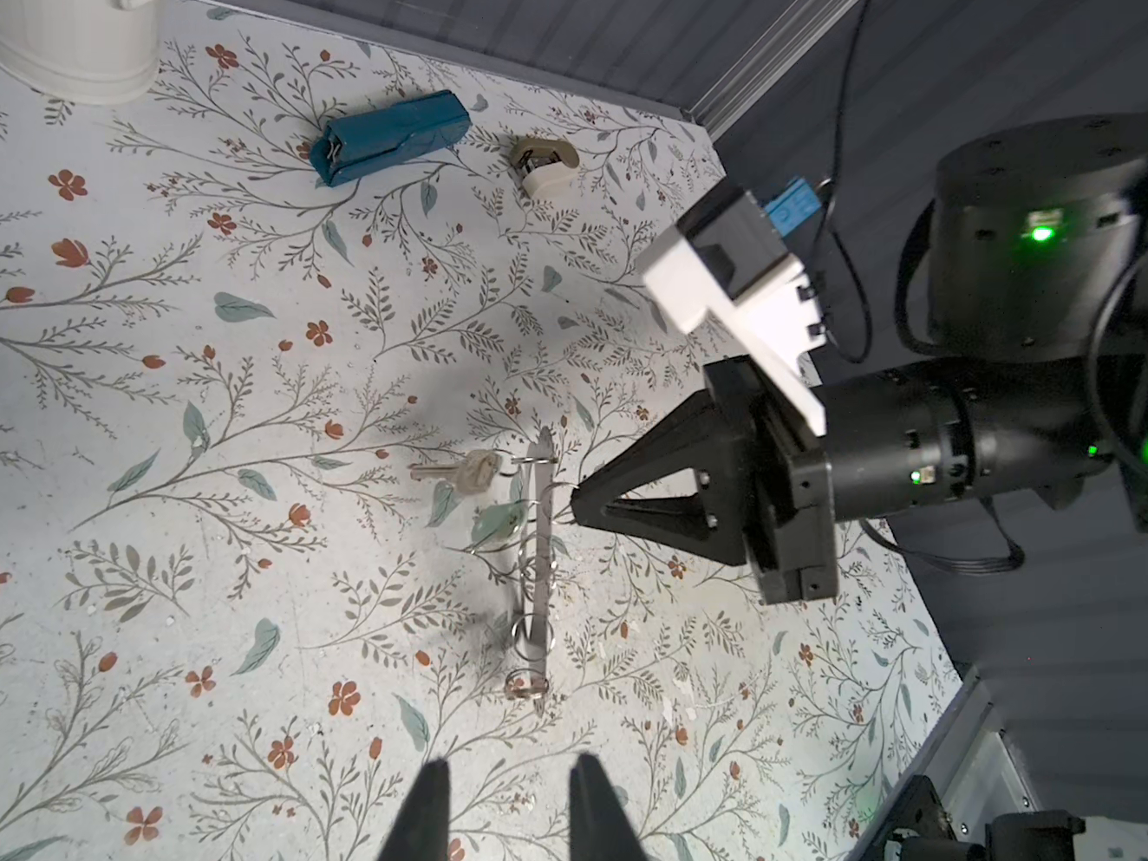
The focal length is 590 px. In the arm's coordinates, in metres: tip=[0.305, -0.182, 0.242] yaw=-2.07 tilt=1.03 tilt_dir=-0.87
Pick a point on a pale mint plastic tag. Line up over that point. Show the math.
Pale mint plastic tag: pixel (497, 520)
Where the gripper would land: (247, 779)
Gap right in the picture: about 0.132 m
Gap up in the picture: about 0.142 m
Picture right, in the arm's axes = (cos(yaw), sin(yaw)) = (cos(-2.07), sin(-2.07)) = (-0.479, -0.878)
Picture up, in the arm's axes = (-sin(yaw), cos(yaw)) = (0.878, -0.479)
Move = gap right * picture right + gap up * picture up = 0.132 * (-0.479, -0.878) + 0.142 * (0.878, -0.479) = (0.061, -0.184) m
Goal = tip + move = (0.305, -0.182) + (0.061, -0.184) = (0.366, -0.366) m
Distance to move = sqrt(0.061^2 + (-0.184)^2) = 0.194 m
Already lined up (within 0.02 m)? 0.194 >= 0.02, so no
